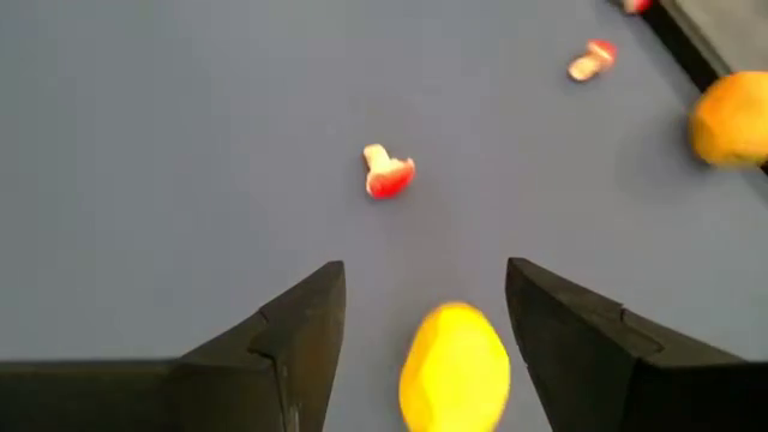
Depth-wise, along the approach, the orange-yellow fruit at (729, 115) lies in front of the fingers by 18.4 centimetres.
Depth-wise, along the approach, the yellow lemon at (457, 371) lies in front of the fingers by 4.5 centimetres.
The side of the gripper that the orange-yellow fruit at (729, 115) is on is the right.
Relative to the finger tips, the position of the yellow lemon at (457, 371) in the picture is lower.
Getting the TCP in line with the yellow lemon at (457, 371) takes 2.3 centimetres right and 7.3 centimetres down.
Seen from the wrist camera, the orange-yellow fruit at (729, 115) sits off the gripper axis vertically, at 2.5 centimetres up.
